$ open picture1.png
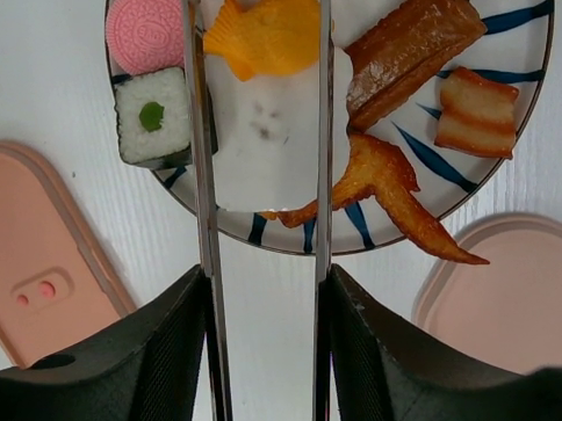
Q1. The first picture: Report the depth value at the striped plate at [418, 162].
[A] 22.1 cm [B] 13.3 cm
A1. A

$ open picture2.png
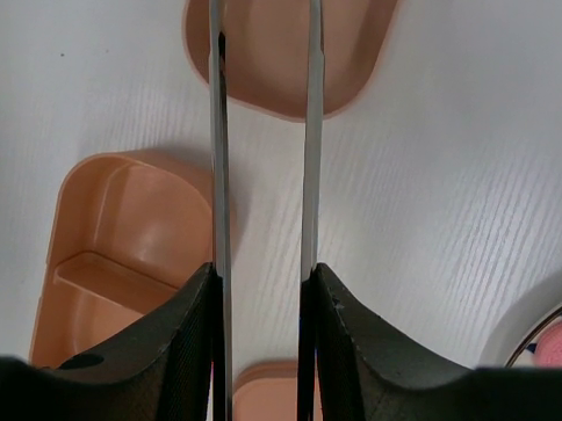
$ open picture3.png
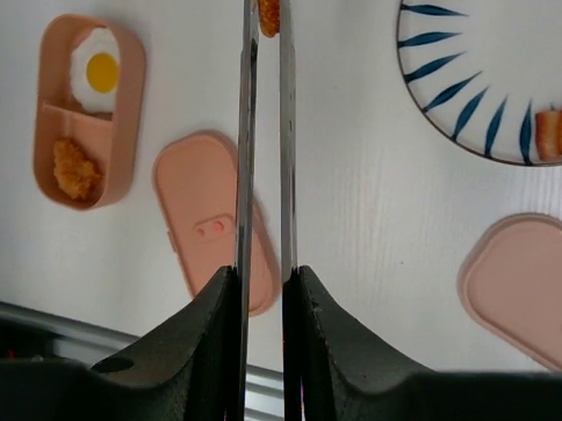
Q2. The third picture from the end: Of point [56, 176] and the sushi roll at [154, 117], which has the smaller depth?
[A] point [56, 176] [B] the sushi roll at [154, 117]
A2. B

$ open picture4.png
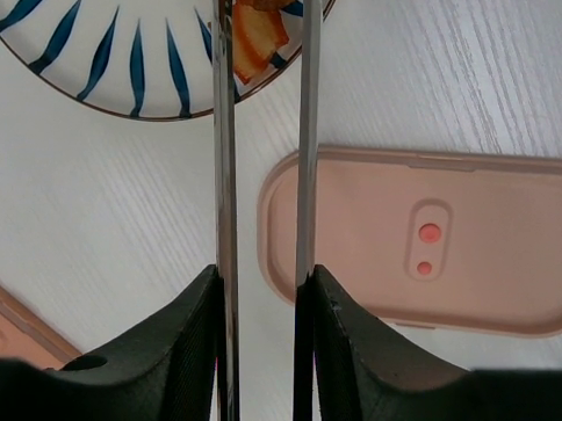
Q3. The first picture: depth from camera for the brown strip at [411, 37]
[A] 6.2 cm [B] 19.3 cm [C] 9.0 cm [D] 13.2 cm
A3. B

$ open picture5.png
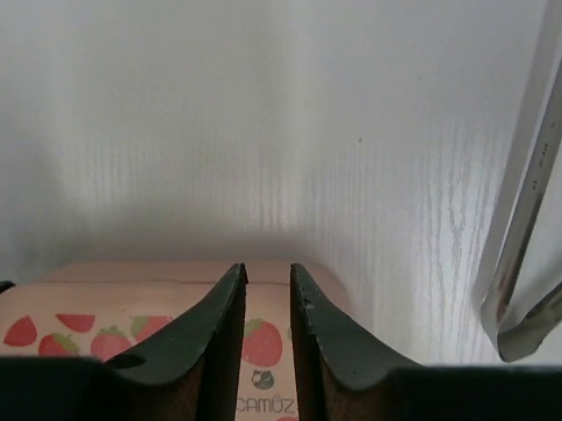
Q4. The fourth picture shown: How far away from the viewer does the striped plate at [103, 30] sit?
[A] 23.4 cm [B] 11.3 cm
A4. A

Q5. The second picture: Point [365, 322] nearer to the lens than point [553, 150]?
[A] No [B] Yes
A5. B

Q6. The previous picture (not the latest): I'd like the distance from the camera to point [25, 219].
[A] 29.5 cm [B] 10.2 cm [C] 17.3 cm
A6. A

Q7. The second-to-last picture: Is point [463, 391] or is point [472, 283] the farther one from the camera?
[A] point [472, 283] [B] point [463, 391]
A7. A

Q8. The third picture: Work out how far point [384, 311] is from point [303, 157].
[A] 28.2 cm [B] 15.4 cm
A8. B

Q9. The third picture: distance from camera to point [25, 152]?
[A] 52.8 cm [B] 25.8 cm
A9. A

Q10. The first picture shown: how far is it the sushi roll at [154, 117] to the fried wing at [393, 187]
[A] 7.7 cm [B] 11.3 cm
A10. B

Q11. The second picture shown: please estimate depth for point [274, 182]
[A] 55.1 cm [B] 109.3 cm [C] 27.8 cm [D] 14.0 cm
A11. C

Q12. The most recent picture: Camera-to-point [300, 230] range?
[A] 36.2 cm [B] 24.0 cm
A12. B

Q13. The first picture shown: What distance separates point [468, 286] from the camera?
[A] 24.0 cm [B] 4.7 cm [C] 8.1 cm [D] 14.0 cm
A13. A

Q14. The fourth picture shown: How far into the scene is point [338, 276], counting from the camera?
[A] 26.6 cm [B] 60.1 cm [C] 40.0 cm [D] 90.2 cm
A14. A

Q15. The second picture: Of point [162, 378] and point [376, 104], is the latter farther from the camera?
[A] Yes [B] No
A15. A

